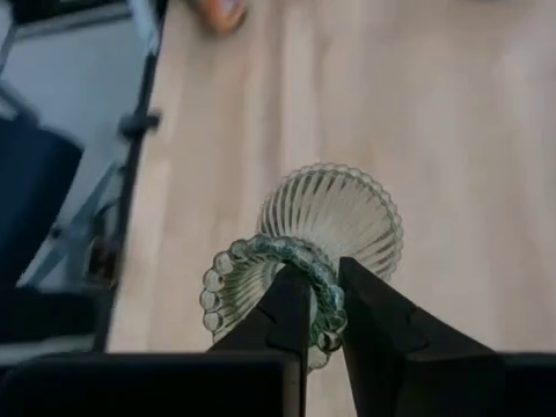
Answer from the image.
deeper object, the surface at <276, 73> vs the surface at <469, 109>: The surface at <276, 73>.
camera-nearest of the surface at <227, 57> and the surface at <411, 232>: The surface at <411, 232>.
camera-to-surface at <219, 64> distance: 50.1 cm.
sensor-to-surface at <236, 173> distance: 43.2 cm.
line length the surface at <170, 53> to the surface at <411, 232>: 40.8 cm.
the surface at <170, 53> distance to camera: 53.4 cm.
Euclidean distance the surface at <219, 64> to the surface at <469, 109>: 31.1 cm.
